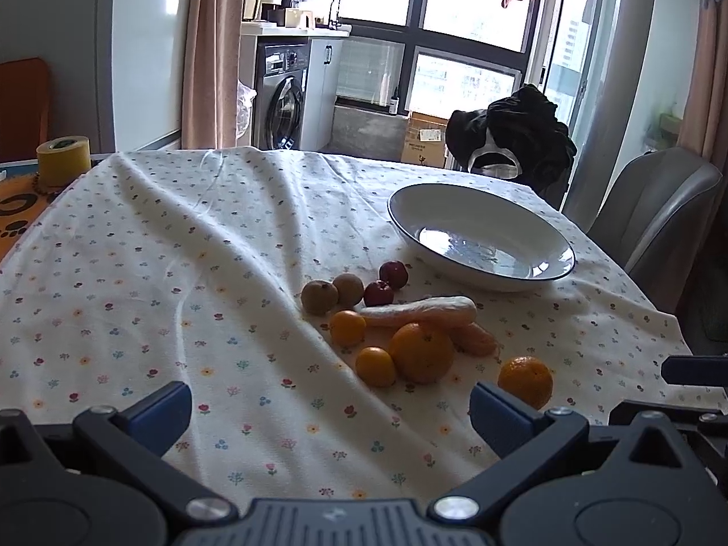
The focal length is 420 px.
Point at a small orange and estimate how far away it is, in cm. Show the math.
Location: (374, 365)
Edge pixels: (354, 367), (395, 367)
Size in the image = 395 - 354 = 41 px
True size ≈ 2.6 cm
Distance = focal length * true size / size in the image = 420 * 2.6 / 41 = 26.6 cm
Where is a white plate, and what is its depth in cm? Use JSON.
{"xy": [481, 239], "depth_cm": 46.2}
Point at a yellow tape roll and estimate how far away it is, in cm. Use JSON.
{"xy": [64, 160], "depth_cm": 46.4}
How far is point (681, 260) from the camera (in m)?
1.01
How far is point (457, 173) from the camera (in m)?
0.67
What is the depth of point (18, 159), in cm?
80.8
